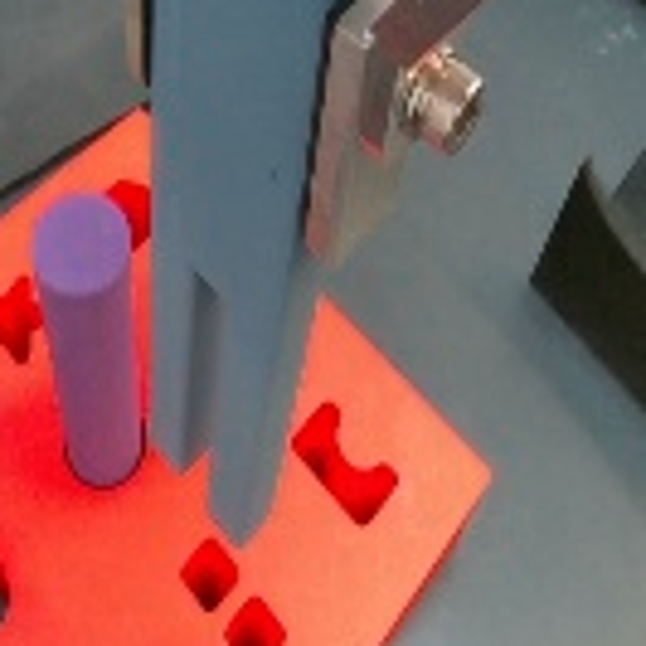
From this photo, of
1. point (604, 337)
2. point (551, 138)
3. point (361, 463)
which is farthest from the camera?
point (551, 138)

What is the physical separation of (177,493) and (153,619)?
4.1 cm

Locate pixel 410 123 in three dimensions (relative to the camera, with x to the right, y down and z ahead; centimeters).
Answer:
(1.2, -2.2, 11.3)

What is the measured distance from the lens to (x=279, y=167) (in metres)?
0.135

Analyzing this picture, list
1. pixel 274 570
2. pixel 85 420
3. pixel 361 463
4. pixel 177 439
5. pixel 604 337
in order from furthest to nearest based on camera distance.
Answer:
pixel 604 337 > pixel 361 463 > pixel 274 570 > pixel 85 420 > pixel 177 439

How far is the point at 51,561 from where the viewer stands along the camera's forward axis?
0.291 metres

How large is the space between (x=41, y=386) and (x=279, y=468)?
0.536ft

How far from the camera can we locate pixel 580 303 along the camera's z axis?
435 millimetres

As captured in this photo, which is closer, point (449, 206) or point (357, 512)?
point (357, 512)

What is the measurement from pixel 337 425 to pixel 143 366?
89mm

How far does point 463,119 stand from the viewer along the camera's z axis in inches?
4.26

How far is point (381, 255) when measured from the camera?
1.478ft

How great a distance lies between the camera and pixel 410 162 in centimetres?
48.7

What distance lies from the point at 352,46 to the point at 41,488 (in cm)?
24.4

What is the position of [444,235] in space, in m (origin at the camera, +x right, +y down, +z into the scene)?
(0.070, -0.039, 0.464)

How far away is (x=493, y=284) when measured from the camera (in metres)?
0.453

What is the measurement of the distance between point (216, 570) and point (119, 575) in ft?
0.145

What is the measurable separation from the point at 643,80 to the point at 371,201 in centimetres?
48.1

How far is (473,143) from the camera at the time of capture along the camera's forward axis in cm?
50.3

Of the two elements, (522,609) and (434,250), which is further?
(434,250)

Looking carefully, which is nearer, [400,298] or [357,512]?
[357,512]

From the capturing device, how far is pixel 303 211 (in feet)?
0.456

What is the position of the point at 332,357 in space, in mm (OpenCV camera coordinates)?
(4, 11, 353)
